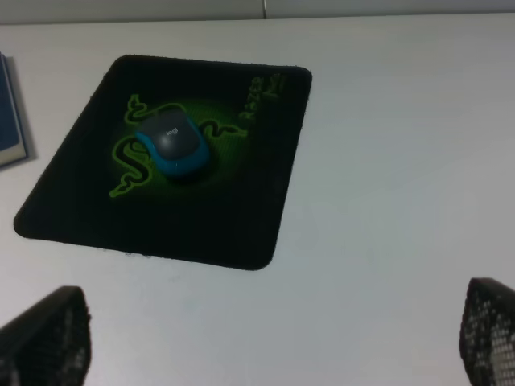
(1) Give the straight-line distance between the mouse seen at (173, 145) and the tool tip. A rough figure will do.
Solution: I estimate 36cm.
